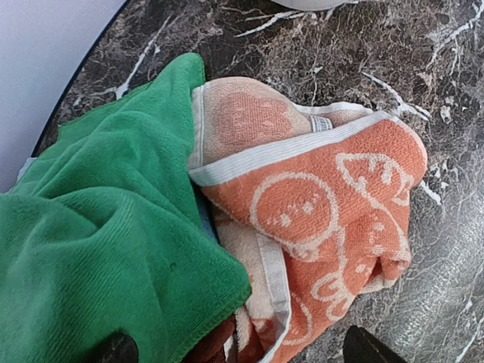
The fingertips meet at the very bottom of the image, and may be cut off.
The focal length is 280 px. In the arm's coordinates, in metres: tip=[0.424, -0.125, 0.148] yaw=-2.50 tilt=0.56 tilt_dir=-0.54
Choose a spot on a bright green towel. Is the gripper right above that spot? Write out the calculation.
Bright green towel: at (96, 249)
Spot straight below the gripper: (273, 290)
Gap right in the image ≈ -0.052 m
Gap up in the image ≈ 0.036 m
Image right, in the arm's axes = (cos(yaw), sin(yaw)) = (cos(-2.50), sin(-2.50)) = (-0.801, -0.598)
Image up, in the arm's axes = (-sin(yaw), cos(yaw)) = (0.598, -0.801)
Move = gap right × image right + gap up × image up = -0.052 × (-0.801, -0.598) + 0.036 × (0.598, -0.801) = (0.063, 0.002) m
New position = tip + move = (0.424, -0.125) + (0.063, 0.002) = (0.487, -0.123) m
Length of the move = √(0.063² + 0.002²) = 0.063 m
Lined up (within 0.02 m)? 0.063 ≥ 0.02, so no
